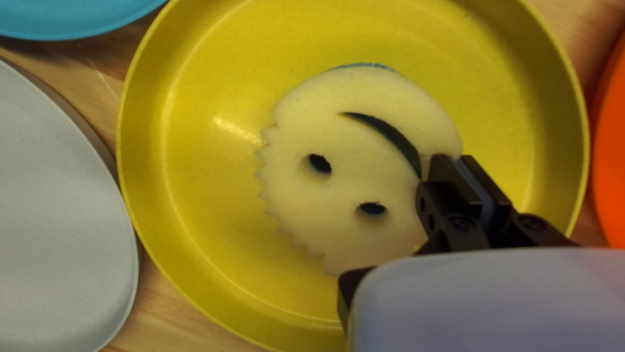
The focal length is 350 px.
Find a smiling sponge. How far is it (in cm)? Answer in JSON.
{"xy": [337, 175], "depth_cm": 16.6}
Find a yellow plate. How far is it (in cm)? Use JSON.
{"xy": [229, 51], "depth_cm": 19.0}
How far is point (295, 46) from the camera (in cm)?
18.6
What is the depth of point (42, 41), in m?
0.201
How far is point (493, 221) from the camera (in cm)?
11.8
